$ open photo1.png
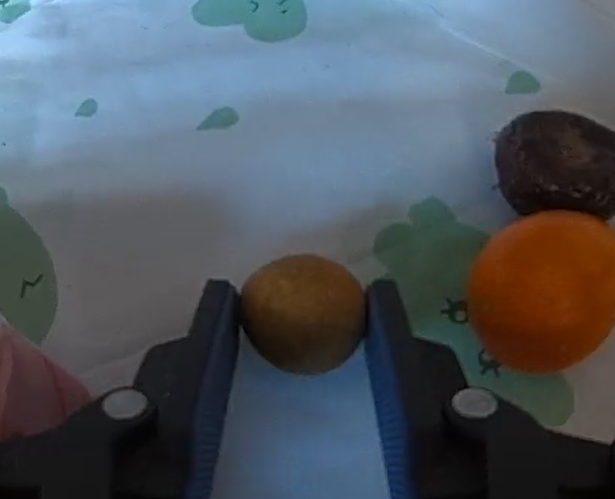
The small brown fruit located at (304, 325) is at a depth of 11.2 cm.
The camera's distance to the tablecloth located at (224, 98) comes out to 18.0 cm.
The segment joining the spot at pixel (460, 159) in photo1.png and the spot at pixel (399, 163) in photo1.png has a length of 1.8 cm.
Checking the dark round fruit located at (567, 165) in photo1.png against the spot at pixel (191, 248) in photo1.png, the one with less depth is the dark round fruit located at (567, 165) in photo1.png.
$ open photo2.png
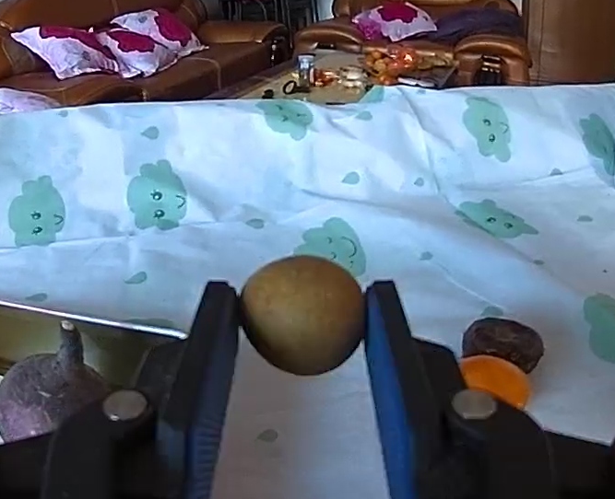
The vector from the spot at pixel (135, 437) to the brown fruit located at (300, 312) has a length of 4.5 cm.
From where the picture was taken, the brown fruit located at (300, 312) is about 11.3 cm away.
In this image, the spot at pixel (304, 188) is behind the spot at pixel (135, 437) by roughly 35.3 cm.
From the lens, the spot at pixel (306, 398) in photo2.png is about 24.7 cm away.
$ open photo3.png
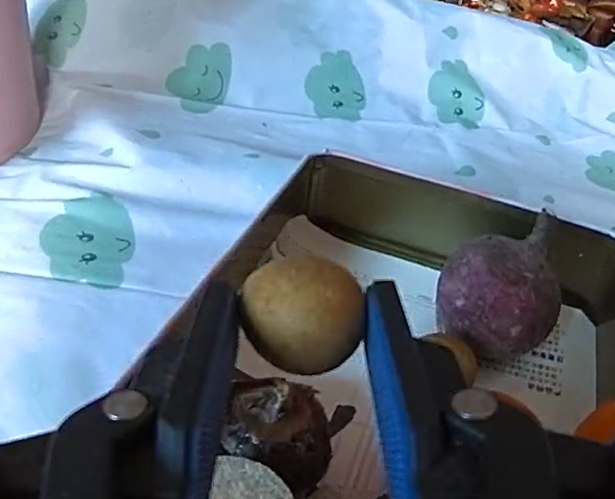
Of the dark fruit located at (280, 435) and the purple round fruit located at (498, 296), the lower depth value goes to the dark fruit.
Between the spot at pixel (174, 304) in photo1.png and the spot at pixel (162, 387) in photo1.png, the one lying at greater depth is the spot at pixel (174, 304) in photo1.png.
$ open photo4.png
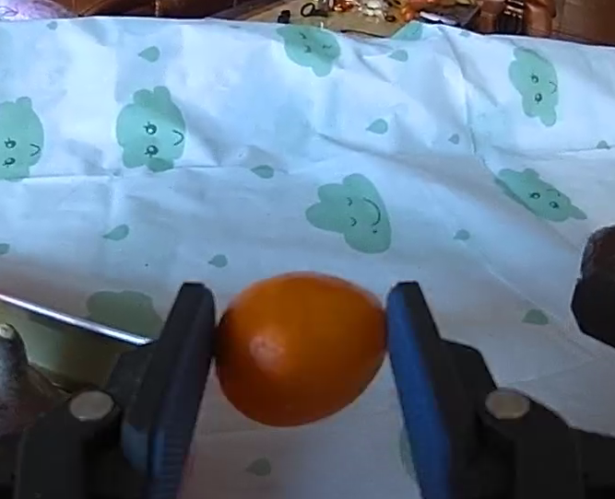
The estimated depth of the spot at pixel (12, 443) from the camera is 7.7 cm.
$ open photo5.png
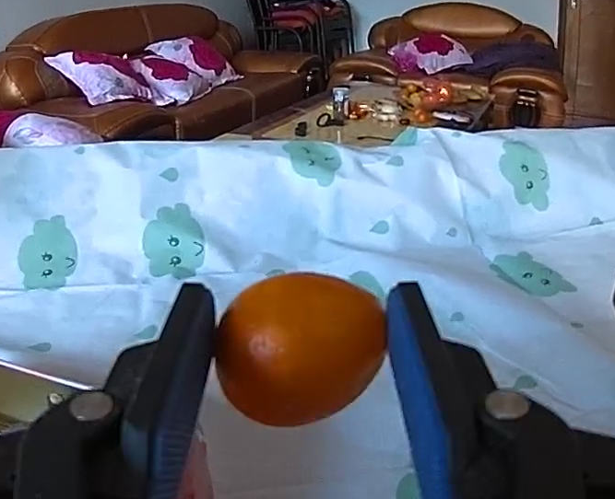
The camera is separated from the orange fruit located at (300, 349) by 11.1 cm.
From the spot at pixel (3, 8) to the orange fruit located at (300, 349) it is 299.0 cm.
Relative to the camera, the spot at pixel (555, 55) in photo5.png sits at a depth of 341.3 cm.
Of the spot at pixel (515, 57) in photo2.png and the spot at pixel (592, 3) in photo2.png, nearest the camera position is the spot at pixel (515, 57) in photo2.png.
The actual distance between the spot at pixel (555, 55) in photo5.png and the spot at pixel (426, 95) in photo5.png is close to 184.9 cm.
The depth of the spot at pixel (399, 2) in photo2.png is 355.4 cm.
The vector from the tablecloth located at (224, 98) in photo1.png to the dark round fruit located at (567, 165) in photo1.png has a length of 11.1 cm.
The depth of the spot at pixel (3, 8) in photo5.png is 237.2 cm.
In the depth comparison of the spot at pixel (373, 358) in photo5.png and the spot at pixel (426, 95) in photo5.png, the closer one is the spot at pixel (373, 358) in photo5.png.
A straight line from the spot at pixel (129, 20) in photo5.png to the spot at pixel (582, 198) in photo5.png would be 306.8 cm long.
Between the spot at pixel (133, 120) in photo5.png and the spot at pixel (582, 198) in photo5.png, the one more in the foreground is the spot at pixel (582, 198) in photo5.png.
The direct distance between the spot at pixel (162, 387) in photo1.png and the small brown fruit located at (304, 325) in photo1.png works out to 3.3 cm.
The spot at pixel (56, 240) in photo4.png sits 26.4 cm from the camera.
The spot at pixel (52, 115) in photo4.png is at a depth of 32.9 cm.
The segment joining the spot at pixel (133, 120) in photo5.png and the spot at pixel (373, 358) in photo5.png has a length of 224.6 cm.
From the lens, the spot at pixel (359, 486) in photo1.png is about 11.5 cm away.
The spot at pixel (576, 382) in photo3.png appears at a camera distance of 21.4 cm.
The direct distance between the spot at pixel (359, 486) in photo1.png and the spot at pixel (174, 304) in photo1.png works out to 6.5 cm.
